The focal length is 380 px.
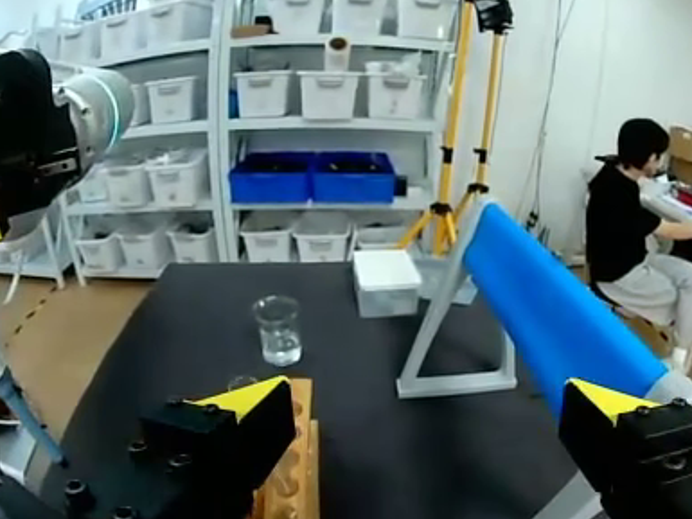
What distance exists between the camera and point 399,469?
0.37m

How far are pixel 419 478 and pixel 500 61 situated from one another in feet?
8.01

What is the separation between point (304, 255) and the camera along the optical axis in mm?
2086

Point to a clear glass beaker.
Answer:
(277, 327)

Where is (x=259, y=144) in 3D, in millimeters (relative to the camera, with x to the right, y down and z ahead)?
(-580, -727, 2344)

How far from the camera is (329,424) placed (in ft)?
1.44

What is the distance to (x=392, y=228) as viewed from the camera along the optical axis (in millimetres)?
2267

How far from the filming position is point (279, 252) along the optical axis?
6.962ft

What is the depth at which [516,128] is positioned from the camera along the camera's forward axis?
7.396ft

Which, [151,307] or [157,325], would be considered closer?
[157,325]

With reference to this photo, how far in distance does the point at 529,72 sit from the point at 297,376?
2.45m

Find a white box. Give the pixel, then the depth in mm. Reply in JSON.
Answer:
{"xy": [387, 281], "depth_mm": 630}

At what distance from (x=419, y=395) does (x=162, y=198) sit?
1.81 m

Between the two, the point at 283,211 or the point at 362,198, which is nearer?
the point at 362,198

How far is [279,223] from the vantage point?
2.28 m

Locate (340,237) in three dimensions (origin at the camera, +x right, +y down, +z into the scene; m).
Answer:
(-0.030, -0.116, 2.057)

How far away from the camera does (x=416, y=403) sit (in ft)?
1.52

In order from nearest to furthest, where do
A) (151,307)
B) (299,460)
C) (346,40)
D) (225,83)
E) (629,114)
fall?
1. (299,460)
2. (151,307)
3. (346,40)
4. (225,83)
5. (629,114)

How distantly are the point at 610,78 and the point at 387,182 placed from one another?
195.4 cm
